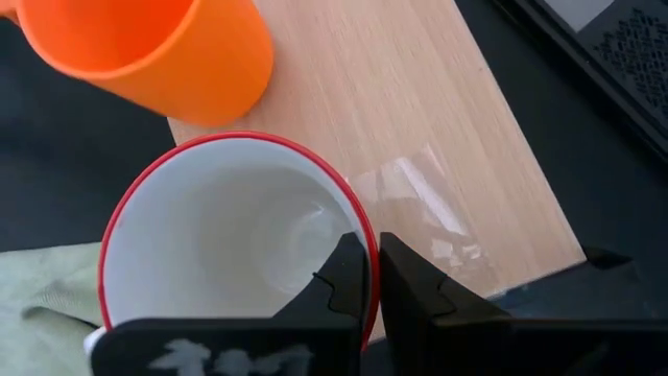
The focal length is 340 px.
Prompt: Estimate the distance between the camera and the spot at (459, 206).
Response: 196 millimetres

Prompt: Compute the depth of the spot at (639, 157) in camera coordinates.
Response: 315 millimetres

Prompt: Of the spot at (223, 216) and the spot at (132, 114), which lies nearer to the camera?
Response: the spot at (223, 216)

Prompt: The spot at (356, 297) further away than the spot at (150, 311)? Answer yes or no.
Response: no

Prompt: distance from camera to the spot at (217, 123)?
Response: 210 millimetres

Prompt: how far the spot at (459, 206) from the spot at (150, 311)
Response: 161 millimetres

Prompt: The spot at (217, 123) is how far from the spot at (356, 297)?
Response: 175 millimetres

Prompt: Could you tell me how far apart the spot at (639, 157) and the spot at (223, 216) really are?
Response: 378 millimetres

